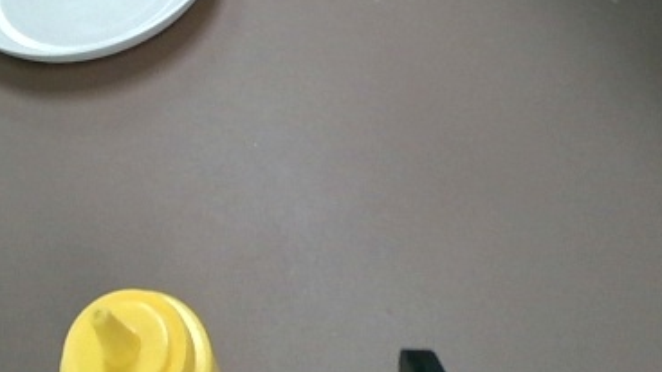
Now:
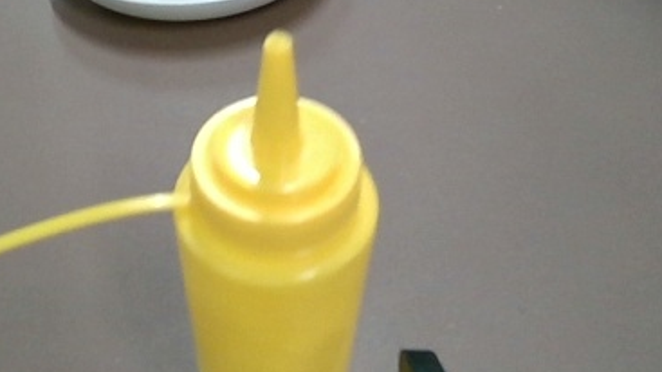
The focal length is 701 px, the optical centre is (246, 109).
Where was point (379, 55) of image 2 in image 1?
[269, 68]
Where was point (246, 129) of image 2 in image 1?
[101, 338]
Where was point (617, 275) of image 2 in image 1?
[468, 268]
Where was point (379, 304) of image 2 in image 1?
[276, 322]
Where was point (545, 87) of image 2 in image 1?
[416, 85]
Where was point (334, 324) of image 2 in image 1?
out of view
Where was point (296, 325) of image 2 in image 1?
out of view
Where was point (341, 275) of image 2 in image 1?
out of view
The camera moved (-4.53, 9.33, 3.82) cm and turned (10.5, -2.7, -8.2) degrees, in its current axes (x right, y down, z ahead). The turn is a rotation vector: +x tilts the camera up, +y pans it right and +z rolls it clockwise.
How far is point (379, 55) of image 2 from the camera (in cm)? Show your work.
In image 1: (269, 68)
Lens distortion: small
With the camera's turn undone = (269, 68) rotated by (-10.5, 2.7, 8.2) degrees = (299, 203)
Shift in y = 203 - 55 = 148 px
Pixels from centre = 203 - 109 = 94 px
Depth = (focal length · move down - pixels from centre · move ahead) / shift = (701 · 9.33 - 94 · 3.82) / 148 = (6540.33 - 359.08) / 148 = 6181.25 / 148 = 41.8 cm
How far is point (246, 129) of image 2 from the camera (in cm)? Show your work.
In image 1: (101, 338)
Lens distortion: small
With the camera's turn undone = (101, 338) rotated by (-10.5, 2.7, 8.2) degrees = (82, 464)
Shift in y = 464 - 129 = 335 px
Pixels from centre = 464 - 109 = 355 px
Depth = (focal length · move down - pixels from centre · move ahead) / shift = (701 · 9.33 - 355 · 3.82) / 335 = (6540.33 - 1356.1) / 335 = 5184.23 / 335 = 15.5 cm
